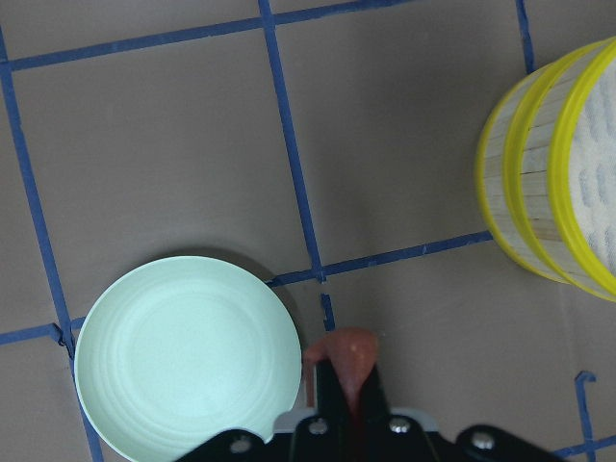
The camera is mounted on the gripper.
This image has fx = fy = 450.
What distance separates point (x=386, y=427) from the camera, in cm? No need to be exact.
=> 11cm
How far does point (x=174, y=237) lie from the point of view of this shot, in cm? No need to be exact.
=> 42cm
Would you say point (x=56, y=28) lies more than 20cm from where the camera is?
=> yes
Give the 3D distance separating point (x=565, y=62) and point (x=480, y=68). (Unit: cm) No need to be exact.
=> 9cm
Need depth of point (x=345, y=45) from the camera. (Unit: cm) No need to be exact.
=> 42cm
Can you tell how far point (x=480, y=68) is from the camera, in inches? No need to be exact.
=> 17in
